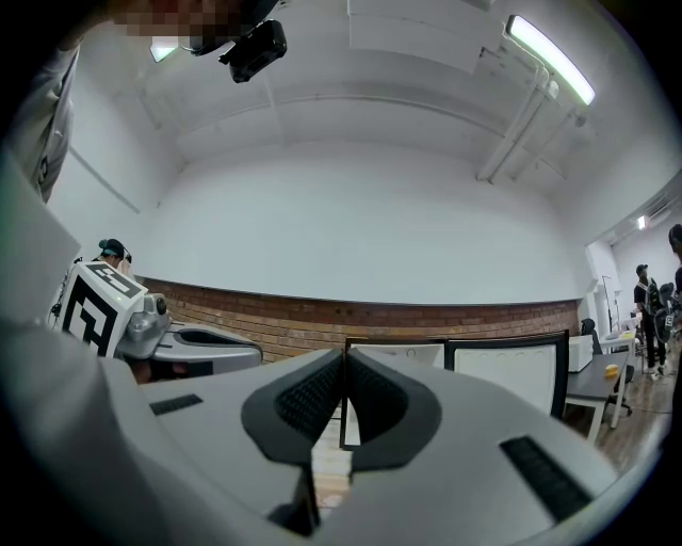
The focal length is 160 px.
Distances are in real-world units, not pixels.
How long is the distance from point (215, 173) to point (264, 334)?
1.83m

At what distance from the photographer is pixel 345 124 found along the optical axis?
129.1cm

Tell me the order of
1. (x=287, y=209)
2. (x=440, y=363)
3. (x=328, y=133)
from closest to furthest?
(x=440, y=363)
(x=287, y=209)
(x=328, y=133)

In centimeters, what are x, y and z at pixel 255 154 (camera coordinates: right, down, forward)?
(-98.0, -132.3, 142.3)

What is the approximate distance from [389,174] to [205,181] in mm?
1959

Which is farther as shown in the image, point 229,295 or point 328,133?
point 328,133

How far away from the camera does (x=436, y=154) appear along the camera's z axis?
4.556 ft

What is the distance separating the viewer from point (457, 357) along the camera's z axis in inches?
18.19

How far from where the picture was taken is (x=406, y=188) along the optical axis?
47.03 inches

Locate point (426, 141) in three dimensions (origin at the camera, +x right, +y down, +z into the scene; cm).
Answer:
(90.0, -141.4, 132.9)

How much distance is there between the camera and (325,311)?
1016mm

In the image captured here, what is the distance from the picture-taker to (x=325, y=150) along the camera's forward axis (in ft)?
4.51

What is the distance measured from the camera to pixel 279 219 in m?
1.10

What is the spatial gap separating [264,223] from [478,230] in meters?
1.69

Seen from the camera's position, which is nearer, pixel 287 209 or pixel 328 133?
pixel 287 209

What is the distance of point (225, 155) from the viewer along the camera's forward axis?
148.0cm

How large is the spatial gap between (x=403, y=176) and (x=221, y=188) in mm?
1742

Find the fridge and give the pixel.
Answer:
[418, 351]
